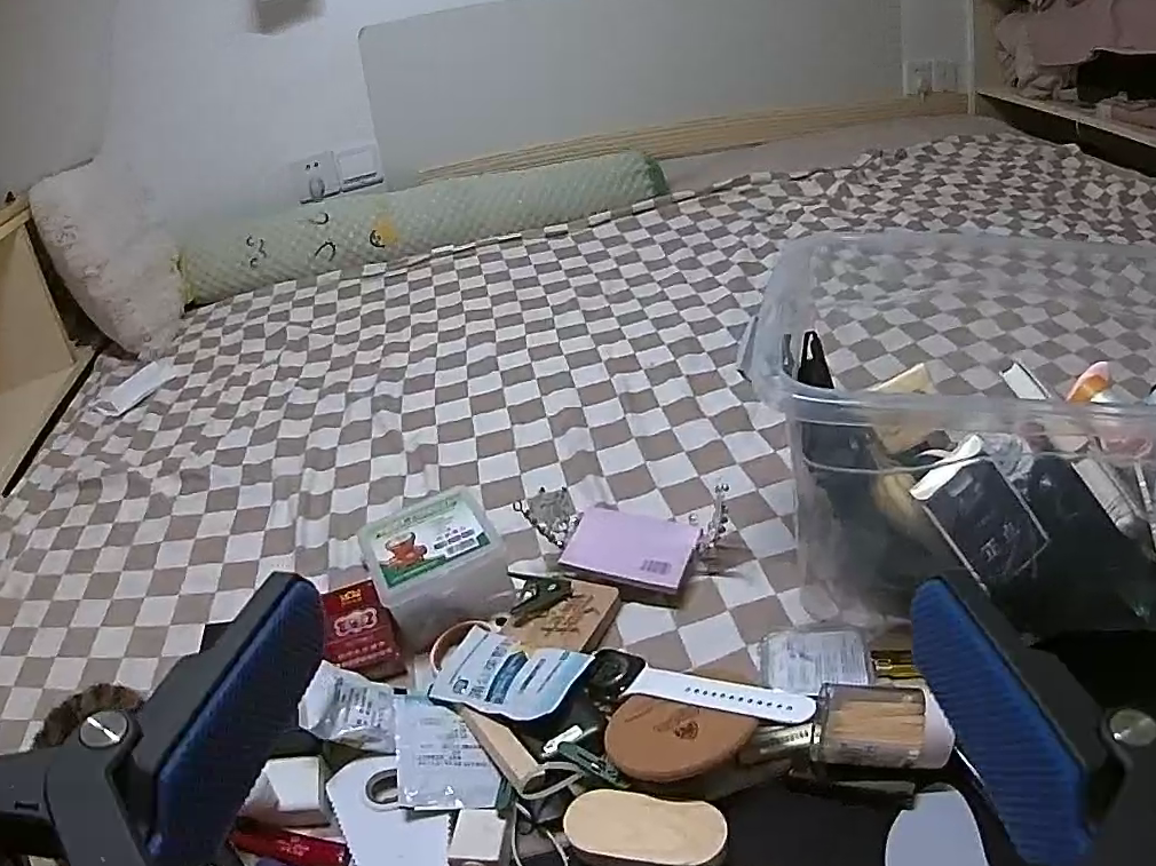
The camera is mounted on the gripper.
From the image, estimate how long the notepad really is. [cm] Digits only. 9.2
